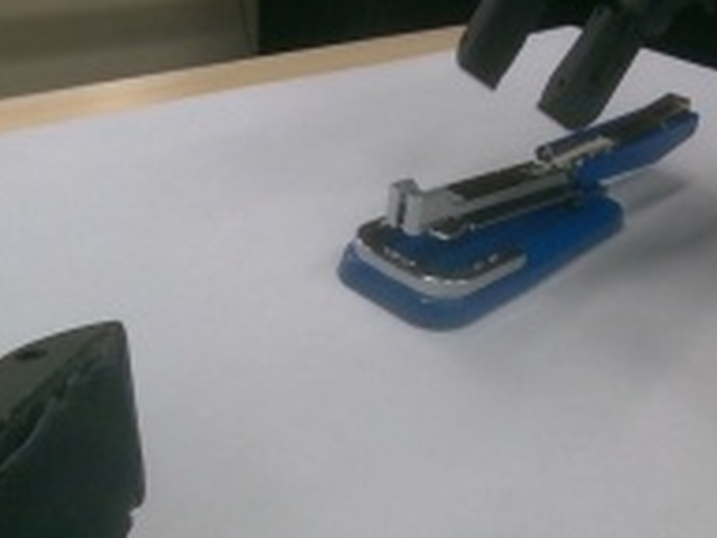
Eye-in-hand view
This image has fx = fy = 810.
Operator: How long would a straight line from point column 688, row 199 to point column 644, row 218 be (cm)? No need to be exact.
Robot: Approximately 4 cm.
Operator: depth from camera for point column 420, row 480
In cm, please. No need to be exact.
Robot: Approximately 22 cm.
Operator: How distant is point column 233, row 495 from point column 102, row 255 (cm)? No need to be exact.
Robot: Approximately 13 cm.
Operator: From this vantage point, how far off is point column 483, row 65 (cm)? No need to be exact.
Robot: Approximately 32 cm.
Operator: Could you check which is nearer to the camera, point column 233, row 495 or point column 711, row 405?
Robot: Point column 233, row 495.
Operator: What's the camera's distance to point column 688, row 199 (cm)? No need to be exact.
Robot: Approximately 40 cm.
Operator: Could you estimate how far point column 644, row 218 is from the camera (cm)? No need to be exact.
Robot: Approximately 37 cm.
